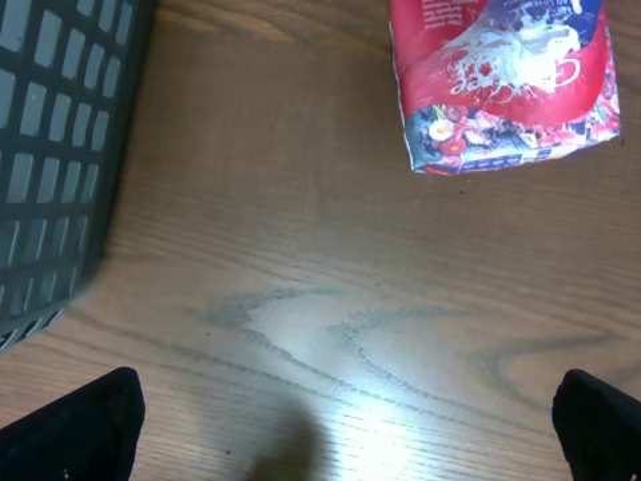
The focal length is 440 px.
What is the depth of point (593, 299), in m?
0.329
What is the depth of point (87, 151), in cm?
28.1
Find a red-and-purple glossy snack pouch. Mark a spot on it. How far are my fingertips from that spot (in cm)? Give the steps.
Where the fingertips would meet: pixel (340, 395), depth ≈ 9.5 cm
Red-and-purple glossy snack pouch: pixel (506, 62), depth ≈ 26.1 cm
Forward = object depth − fingertip depth = 26.1 − 9.5 = 16.6 cm
Right of the fingertips ≈ 9.9 cm
Down from the fingertips ≈ -14.2 cm
Straight-line distance = √(forward² + right² + down²) = √(16.6² + 9.9² + (-14.2)²) = 24.0 cm
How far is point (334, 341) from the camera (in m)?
0.342
